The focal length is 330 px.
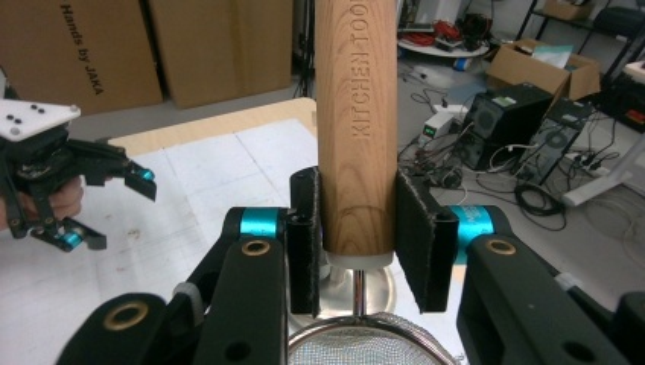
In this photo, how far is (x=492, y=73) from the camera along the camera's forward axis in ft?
8.04

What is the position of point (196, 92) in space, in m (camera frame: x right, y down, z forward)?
(-0.720, -0.519, 1.901)

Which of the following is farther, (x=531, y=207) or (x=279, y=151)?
(x=531, y=207)

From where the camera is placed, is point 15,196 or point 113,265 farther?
point 113,265

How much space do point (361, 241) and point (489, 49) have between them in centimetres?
320.7

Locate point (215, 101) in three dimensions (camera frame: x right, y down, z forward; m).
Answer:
(-0.647, -0.491, 2.002)

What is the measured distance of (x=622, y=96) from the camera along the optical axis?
221.5 cm

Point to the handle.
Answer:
(355, 130)

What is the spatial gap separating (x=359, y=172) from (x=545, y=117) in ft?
5.58

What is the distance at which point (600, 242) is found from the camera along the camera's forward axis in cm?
136.6

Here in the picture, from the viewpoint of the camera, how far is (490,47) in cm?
276.6

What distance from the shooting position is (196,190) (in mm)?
511

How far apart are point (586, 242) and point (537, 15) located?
213.6cm

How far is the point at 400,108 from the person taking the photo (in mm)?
2115

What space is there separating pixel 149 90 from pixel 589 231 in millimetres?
2282

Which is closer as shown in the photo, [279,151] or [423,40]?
[279,151]

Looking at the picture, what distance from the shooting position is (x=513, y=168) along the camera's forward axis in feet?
5.39

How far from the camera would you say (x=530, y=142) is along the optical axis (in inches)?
63.55

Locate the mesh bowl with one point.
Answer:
(365, 345)
